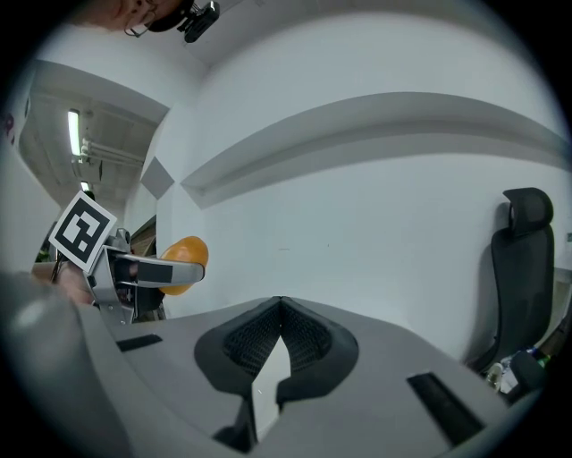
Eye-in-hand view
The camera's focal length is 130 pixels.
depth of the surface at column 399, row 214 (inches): 13.9
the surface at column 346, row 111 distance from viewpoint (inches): 13.1
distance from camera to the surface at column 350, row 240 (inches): 16.5
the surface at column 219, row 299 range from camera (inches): 27.0
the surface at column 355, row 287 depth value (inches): 16.0
